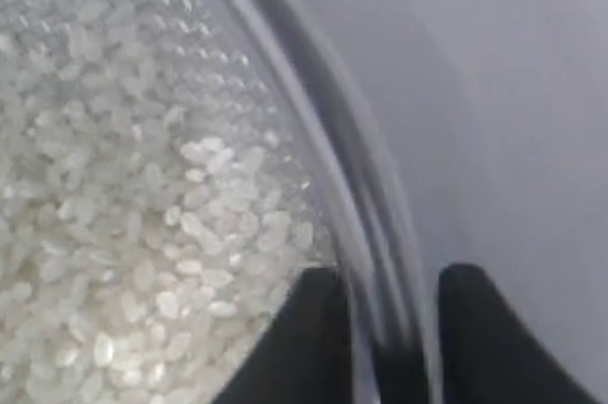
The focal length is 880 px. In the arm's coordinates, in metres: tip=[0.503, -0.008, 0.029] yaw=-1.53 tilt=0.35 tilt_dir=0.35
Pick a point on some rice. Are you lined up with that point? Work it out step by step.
Rice: pixel (6, 217)
Going straight down, the gripper lands at: (374, 378)
Error right in the picture ≈ -0.061 m
Error up in the picture ≈ 0.019 m
Picture right, in the arm's axes = (cos(yaw), sin(yaw)) = (cos(-1.53), sin(-1.53)) = (0.041, -0.999)
Picture up, in the arm's axes = (-sin(yaw), cos(yaw)) = (0.999, 0.041)
Move = error right × picture right + error up × picture up = -0.061 × (0.041, -0.999) + 0.019 × (0.999, 0.041) = (0.016, 0.062) m
Target = tip + move = (0.503, -0.008) + (0.016, 0.062) = (0.519, 0.054) m
Length of the move = √(0.016² + 0.062²) = 0.064 m
Lined up (within 0.02 m)? 0.064 ≥ 0.02, so no
